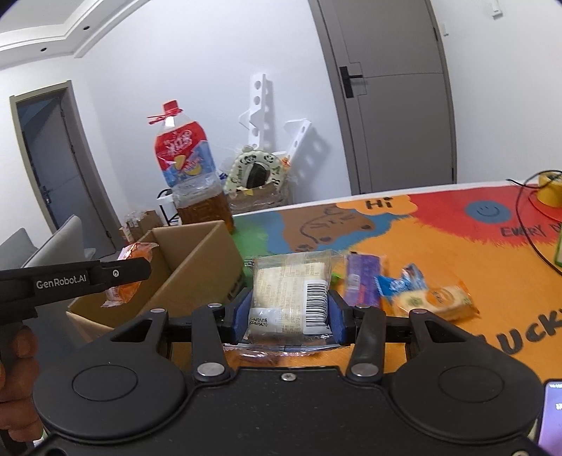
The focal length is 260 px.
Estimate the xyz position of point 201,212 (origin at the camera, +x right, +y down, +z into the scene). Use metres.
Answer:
(-0.168, -0.037, 0.490)

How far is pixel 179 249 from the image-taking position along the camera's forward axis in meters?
0.380

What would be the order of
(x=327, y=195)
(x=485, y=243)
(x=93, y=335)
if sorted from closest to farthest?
(x=93, y=335)
(x=485, y=243)
(x=327, y=195)

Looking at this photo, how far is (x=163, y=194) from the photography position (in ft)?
6.858

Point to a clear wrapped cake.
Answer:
(289, 294)

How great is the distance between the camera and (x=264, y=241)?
46.5 cm

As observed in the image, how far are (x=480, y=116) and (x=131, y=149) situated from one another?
2790mm

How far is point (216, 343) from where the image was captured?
0.070 metres

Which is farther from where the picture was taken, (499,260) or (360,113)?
(360,113)

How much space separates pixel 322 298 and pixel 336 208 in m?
0.400

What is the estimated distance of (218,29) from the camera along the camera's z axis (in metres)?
1.469

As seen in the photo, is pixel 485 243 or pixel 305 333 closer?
pixel 305 333

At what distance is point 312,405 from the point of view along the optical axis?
4.6 centimetres

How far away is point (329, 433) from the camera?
38 mm

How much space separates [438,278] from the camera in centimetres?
27.9

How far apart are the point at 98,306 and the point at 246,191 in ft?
4.933

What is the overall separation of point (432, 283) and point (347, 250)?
0.458 feet

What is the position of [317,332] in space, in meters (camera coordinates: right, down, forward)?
(0.014, 0.047, 0.118)
